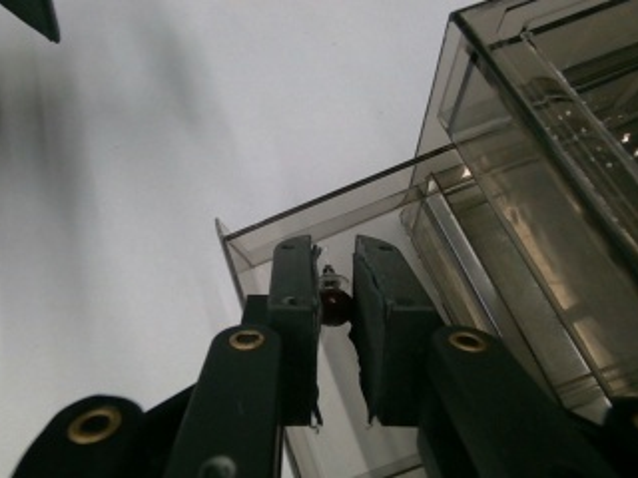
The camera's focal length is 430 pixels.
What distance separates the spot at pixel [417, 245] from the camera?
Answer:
About 18.1 centimetres
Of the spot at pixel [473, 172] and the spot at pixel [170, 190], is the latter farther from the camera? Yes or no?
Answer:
Yes
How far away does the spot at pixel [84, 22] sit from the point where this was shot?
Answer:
About 25.7 centimetres
